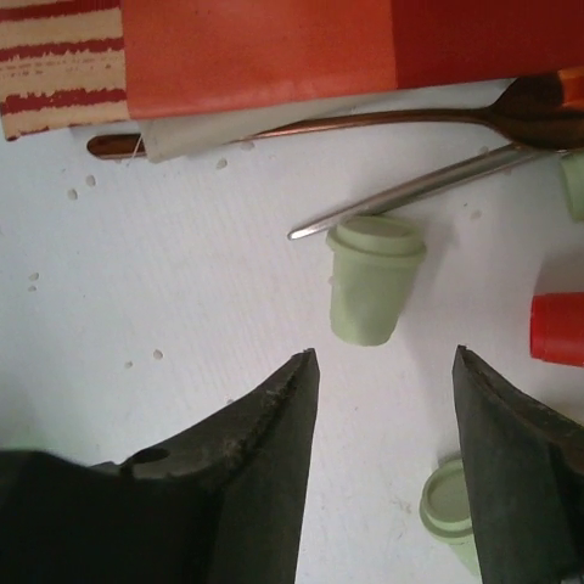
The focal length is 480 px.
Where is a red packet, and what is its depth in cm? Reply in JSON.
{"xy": [394, 41], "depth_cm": 15.0}
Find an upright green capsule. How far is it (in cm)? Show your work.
Position in the image: (372, 278)
Edges: (330, 282), (414, 278)
Apparent span = √((414 − 330)² + (282 − 278)²) = 84 px
True span ≈ 3.1 cm
Depth = focal length × true span / apparent span = 480 × 3.1 / 84 = 17.7 cm
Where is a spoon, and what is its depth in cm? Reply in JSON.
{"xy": [455, 116], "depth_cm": 17.2}
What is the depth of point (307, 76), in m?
0.155
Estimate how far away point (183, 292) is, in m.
0.204
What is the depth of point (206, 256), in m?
0.199
